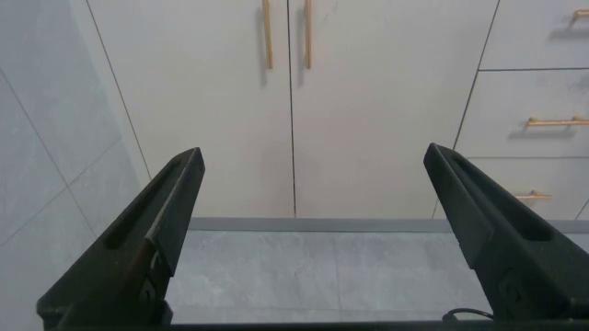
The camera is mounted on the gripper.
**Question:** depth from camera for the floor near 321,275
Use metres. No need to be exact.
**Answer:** ~0.91 m

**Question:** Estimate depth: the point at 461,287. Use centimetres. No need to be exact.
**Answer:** ~85 cm

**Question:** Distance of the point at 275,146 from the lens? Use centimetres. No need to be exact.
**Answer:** ~78 cm

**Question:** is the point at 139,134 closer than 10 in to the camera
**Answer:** No

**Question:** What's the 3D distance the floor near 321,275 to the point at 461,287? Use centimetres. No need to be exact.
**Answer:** ~40 cm

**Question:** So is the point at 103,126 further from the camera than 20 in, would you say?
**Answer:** Yes

